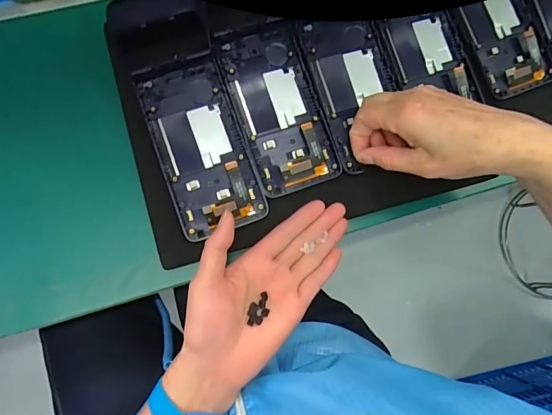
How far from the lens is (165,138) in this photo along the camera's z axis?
36.2 cm

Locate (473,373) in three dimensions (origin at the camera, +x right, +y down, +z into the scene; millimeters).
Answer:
(553, 464, 1092)

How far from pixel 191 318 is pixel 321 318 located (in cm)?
27.3

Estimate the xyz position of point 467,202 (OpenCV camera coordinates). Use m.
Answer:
(0.520, -0.013, 1.061)

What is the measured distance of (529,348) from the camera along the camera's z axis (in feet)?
3.538

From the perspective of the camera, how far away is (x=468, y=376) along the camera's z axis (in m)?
1.093

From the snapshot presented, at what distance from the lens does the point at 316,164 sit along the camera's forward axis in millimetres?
374

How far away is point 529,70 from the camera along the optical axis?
399 millimetres

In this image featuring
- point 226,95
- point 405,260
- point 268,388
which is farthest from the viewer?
point 405,260

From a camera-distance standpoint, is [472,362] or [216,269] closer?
[216,269]

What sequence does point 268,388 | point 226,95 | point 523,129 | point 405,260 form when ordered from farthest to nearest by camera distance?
point 405,260
point 226,95
point 268,388
point 523,129

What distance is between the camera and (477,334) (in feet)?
3.570

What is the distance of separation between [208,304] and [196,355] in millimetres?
41

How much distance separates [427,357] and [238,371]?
0.910m

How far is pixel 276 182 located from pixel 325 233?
66 millimetres

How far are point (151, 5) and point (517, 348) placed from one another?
3.981 ft

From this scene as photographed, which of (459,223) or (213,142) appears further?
(459,223)

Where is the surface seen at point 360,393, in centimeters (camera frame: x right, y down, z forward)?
(6.0, 13.0, 27.3)

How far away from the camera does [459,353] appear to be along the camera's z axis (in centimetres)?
108.5

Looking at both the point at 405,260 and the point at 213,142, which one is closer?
the point at 213,142

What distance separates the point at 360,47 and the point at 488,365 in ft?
3.454

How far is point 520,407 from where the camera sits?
9.50 inches

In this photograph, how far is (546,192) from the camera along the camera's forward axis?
298mm
